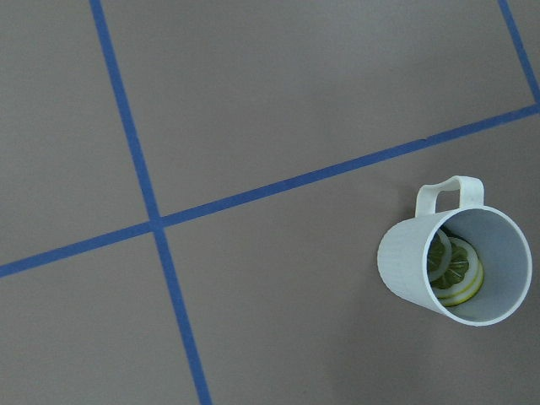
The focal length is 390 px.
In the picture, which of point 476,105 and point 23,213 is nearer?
point 23,213

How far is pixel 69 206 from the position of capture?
0.348 m

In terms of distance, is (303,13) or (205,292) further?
(303,13)

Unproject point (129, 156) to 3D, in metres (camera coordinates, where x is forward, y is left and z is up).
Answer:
(0.357, 0.128, 0.044)

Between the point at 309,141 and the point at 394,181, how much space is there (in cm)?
9.1

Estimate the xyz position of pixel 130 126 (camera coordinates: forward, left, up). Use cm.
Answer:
(36.0, 12.8, 7.1)

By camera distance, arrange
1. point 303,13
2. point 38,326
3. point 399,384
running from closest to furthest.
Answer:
point 38,326
point 399,384
point 303,13

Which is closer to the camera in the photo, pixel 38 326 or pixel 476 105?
pixel 38 326

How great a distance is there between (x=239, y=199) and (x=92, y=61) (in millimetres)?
187

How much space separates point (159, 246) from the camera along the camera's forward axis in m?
0.352

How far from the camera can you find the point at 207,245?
356mm

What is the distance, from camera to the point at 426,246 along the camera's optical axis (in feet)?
0.908

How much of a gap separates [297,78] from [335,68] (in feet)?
0.129

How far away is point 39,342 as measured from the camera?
334mm

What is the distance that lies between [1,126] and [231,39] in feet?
0.735

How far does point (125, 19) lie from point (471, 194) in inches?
13.44

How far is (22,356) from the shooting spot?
33.1 centimetres

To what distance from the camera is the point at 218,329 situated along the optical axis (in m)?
0.350

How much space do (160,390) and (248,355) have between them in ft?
0.264

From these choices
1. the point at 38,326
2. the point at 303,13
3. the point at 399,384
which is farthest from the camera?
the point at 303,13

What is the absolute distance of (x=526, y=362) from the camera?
0.373 meters

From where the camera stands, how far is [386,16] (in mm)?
396

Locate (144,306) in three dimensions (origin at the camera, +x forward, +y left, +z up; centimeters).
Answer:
(34.5, 11.1, -9.0)
